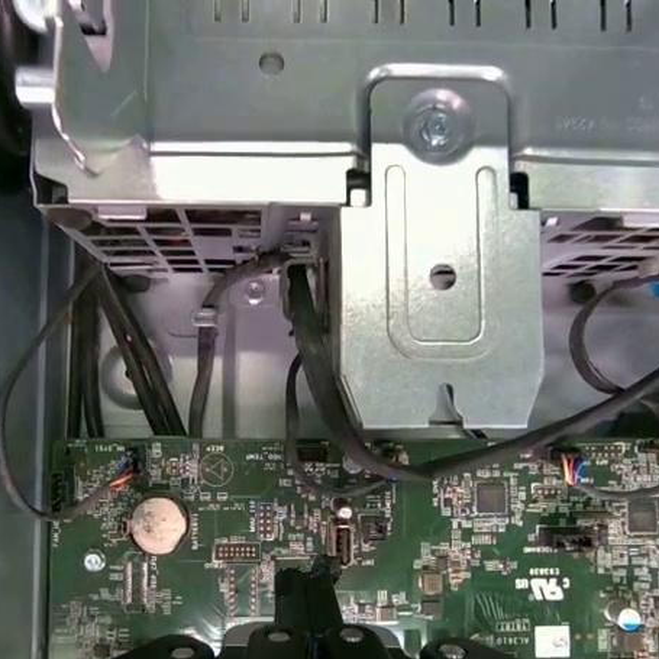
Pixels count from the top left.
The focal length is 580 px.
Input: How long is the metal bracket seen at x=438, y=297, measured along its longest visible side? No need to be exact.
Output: Roughly 8 cm.
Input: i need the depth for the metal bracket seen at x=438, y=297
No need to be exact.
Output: Roughly 14 cm.
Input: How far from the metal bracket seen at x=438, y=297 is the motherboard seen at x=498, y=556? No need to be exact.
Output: Roughly 13 cm.
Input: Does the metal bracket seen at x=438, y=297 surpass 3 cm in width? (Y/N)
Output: Y.
